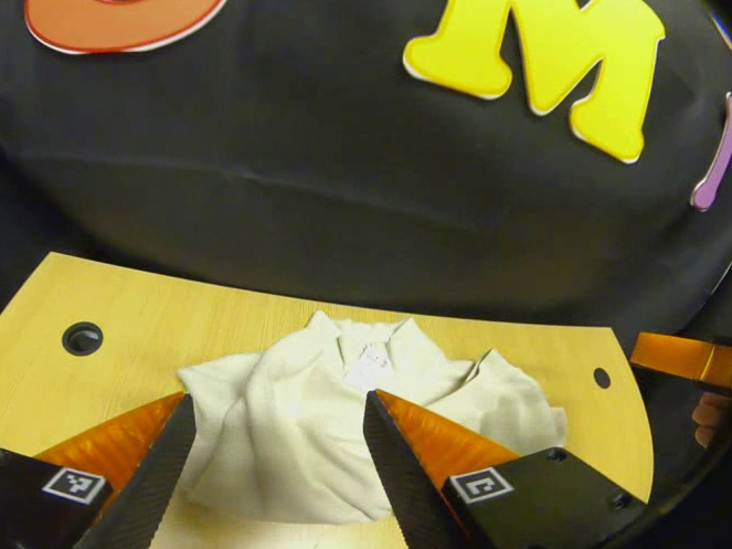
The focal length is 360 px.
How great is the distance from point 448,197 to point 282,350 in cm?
28.3

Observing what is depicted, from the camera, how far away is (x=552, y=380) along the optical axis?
473mm

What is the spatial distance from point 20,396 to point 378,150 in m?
0.50

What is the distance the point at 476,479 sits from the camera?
0.280 feet

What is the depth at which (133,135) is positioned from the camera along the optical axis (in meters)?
0.30

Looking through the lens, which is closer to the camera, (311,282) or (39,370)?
(39,370)

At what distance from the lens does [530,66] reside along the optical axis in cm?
31.0

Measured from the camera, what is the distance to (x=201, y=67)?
0.27 metres

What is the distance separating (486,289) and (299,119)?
1.269ft

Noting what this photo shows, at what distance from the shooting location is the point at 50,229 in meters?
0.34

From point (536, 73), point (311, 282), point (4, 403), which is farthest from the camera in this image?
point (311, 282)

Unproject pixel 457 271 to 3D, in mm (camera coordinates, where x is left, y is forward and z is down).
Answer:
(-133, 500, -4)

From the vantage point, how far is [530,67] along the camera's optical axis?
12.26 inches

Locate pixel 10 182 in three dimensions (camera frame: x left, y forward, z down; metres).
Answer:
(0.472, 0.279, -0.142)

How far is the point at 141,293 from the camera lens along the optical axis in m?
0.38

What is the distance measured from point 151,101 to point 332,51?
0.668 feet

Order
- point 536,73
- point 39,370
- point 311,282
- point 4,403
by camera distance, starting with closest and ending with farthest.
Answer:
point 4,403, point 39,370, point 536,73, point 311,282

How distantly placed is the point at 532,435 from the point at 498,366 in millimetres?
114

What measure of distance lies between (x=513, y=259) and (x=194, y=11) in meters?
0.54

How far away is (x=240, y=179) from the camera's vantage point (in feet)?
1.19

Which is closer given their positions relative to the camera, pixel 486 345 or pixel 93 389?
pixel 93 389

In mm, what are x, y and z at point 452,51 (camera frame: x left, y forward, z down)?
(-108, 297, -260)
